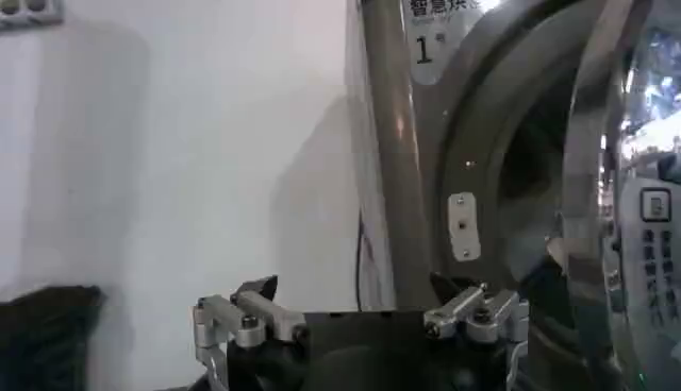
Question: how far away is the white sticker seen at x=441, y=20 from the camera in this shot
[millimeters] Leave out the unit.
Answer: 422

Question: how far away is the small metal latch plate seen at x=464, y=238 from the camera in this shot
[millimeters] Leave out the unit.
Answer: 436

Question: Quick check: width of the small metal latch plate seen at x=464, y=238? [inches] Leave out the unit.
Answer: 1.4

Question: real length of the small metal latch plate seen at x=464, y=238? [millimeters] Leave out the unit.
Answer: 83

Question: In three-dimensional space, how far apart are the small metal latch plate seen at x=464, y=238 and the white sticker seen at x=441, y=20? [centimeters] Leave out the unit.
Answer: 26.7

